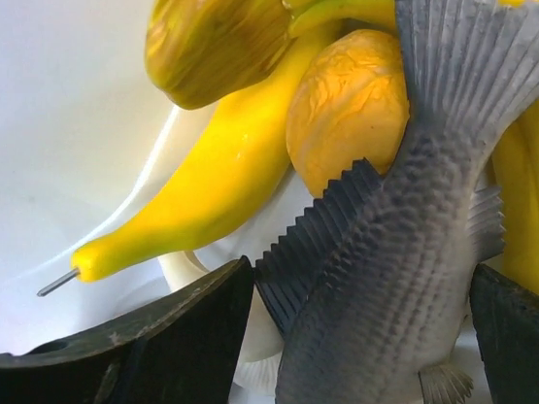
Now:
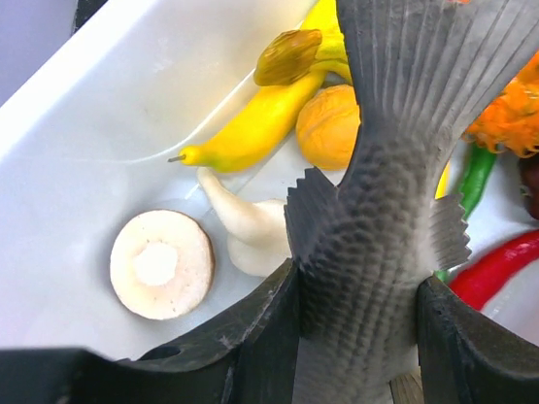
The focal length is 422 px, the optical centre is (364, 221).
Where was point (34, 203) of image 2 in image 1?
out of view
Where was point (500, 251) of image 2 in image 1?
out of view
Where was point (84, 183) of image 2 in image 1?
out of view
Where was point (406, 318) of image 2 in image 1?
moved
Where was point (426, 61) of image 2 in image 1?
moved
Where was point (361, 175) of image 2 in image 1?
moved
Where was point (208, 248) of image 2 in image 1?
hidden
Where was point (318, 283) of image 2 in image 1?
moved
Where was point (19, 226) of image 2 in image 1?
out of view
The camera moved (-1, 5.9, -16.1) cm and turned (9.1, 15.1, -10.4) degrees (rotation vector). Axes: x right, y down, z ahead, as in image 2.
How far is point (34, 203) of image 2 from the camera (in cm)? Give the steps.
In image 1: out of view, so can't triangulate
Depth ≈ 22.6 cm
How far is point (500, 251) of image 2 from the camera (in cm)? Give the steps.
In image 1: out of view, so can't triangulate
Depth ≈ 31.0 cm
